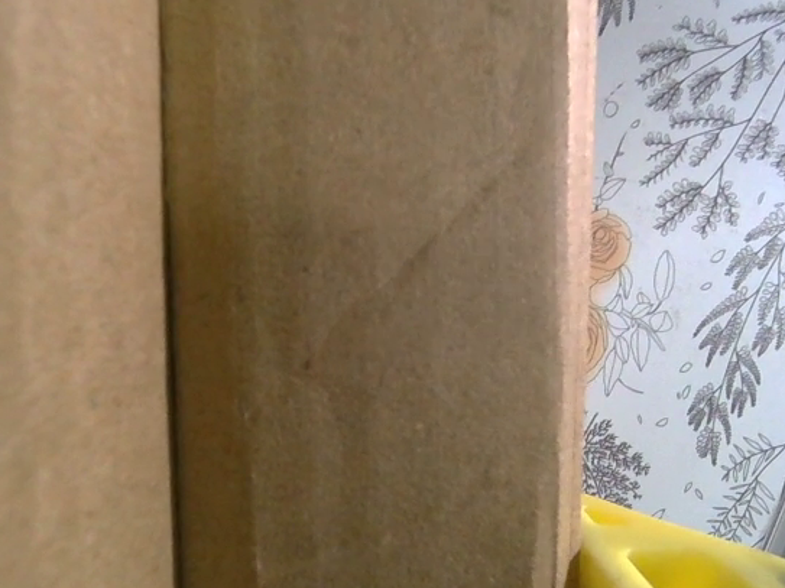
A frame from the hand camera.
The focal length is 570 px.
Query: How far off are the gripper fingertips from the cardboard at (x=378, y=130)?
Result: 0.064 metres
